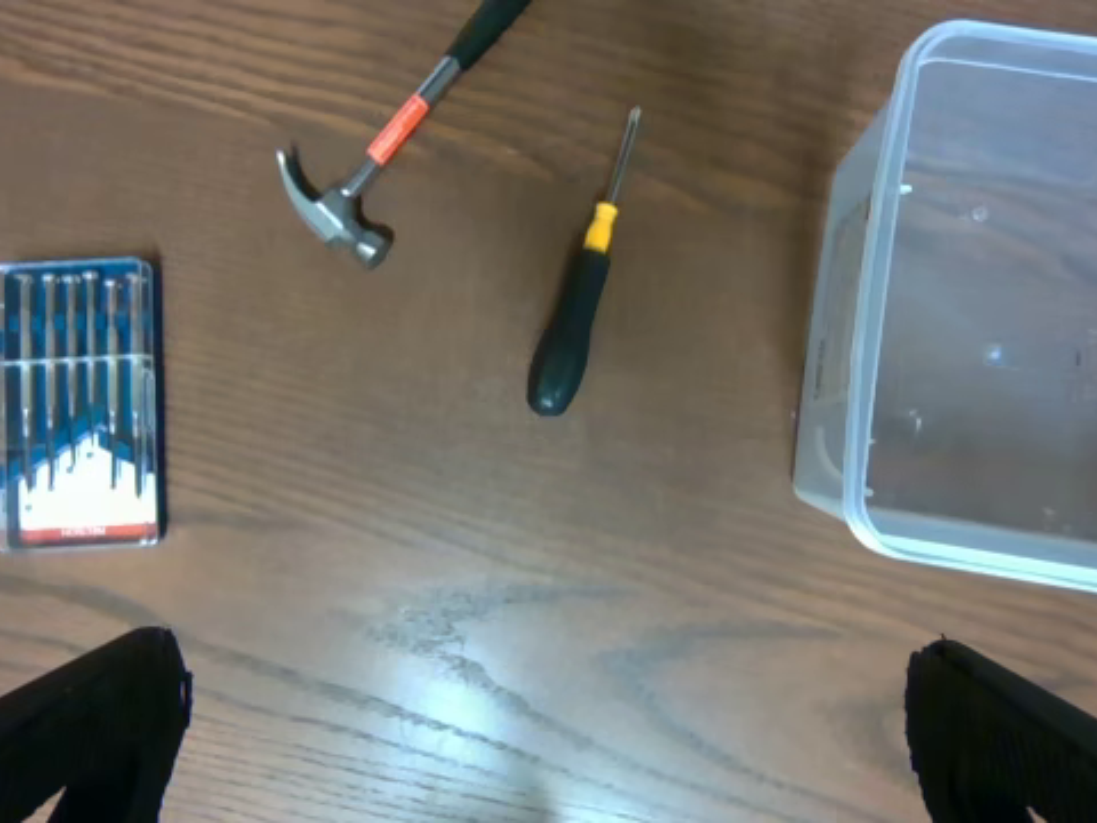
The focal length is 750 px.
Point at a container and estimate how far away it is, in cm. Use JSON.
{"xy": [1038, 410], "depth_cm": 34.0}
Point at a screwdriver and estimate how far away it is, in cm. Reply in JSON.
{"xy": [561, 357], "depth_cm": 33.3}
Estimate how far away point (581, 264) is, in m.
0.336
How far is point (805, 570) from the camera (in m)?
0.338
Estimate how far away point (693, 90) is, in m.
0.350
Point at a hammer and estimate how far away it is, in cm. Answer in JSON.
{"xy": [327, 206], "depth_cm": 34.3}
